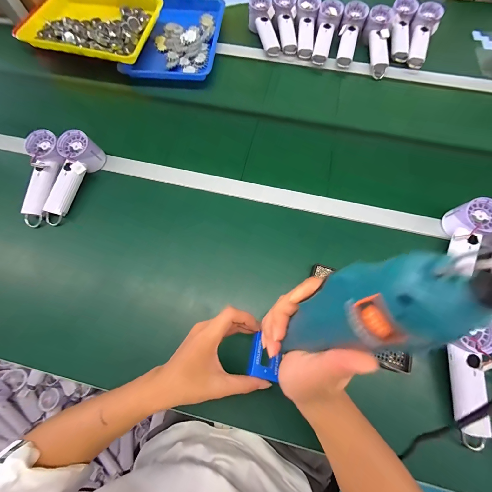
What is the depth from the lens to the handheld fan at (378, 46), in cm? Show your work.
Edges: (380, 4), (373, 78)
Physical size across the line of sight ≈ 20.1 cm
Apparent size = √((380 − 373)² + (78 − 4)²) = 74 px
Focal length ≈ 230 px
Distance = focal length × physical size / apparent size = 230 × 20.1 / 74 = 62.5 cm
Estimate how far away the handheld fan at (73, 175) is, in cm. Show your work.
Edges: (101, 148), (45, 222)
Physical size across the line of sight ≈ 19.7 cm
Apparent size = √((101 − 45)² + (222 − 148)²) = 93 px
Distance = focal length × physical size / apparent size = 230 × 19.7 / 93 = 48.7 cm
